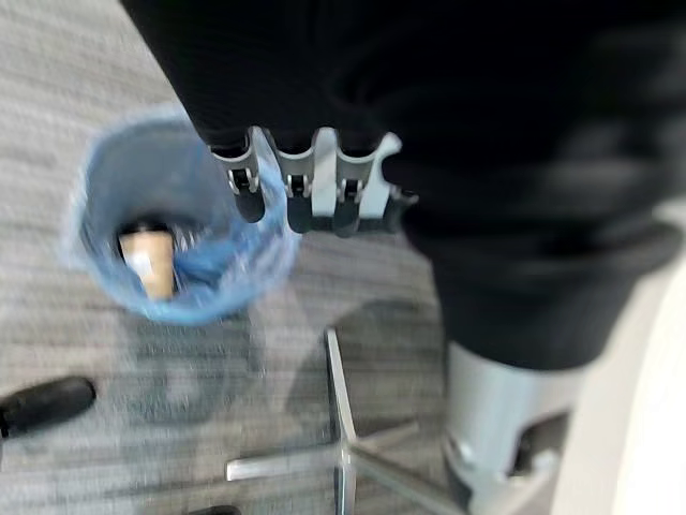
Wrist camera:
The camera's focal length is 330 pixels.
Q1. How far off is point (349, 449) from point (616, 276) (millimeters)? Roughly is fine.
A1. 672 mm

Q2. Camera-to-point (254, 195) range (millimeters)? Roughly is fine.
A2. 166 mm

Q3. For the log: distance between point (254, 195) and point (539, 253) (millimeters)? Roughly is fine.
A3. 143 mm

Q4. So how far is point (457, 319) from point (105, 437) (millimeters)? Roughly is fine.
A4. 631 mm

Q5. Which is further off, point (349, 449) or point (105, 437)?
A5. Point (349, 449)

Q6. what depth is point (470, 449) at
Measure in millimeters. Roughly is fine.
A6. 71 mm

